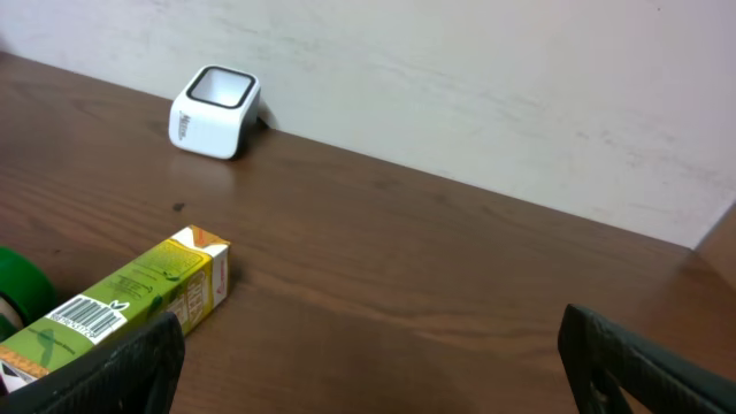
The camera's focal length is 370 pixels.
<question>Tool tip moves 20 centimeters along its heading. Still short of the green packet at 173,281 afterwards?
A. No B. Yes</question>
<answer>A</answer>
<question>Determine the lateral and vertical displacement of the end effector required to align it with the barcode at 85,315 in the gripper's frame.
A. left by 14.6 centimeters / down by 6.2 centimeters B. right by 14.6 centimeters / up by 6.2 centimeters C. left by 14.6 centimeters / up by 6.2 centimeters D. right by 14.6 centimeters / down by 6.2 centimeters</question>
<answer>A</answer>
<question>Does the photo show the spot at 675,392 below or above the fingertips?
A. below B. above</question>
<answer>A</answer>
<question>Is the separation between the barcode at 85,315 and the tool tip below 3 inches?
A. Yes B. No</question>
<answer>B</answer>
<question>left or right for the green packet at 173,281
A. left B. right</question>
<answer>A</answer>
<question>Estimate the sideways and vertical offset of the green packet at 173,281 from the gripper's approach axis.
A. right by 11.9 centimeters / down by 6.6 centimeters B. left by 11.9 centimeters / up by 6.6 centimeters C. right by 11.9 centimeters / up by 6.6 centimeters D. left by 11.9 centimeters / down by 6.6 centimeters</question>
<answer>D</answer>
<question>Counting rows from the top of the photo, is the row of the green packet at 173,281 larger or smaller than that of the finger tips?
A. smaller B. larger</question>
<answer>A</answer>
